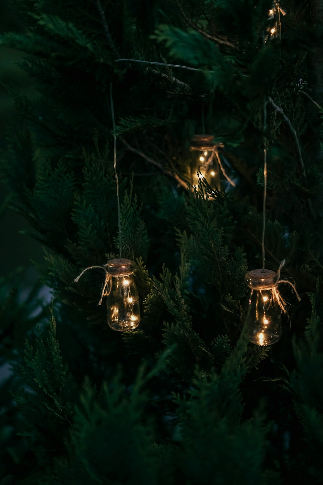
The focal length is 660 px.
**What would you say the width of the hanging glass jar lantern at <262, 308> is?**
It's about 0.049 metres across.

**How wide must the gripper open to fit around the twine bow at <277, 291>?**
That'd be about 0.034 metres.

**Estimate depth: the hanging glass jar lantern at <262, 308>.**
The depth is 0.985 metres.

**How far does the twine bow at <277, 291> extend at its longest?**
It measures roughly 0.078 metres.

**Decide: the hanging glass jar lantern at <262, 308> or the hanging wire at <265, 171>, larger in actual size.**
The hanging wire, in real size.

**What's the spatial distance between the cork lid at <261, 279> and the twine bow at <277, 291>?**
Looks like 0.047 metres.

**Length of the cork lid at <261, 279>?**
Roughly 0.044 metres.

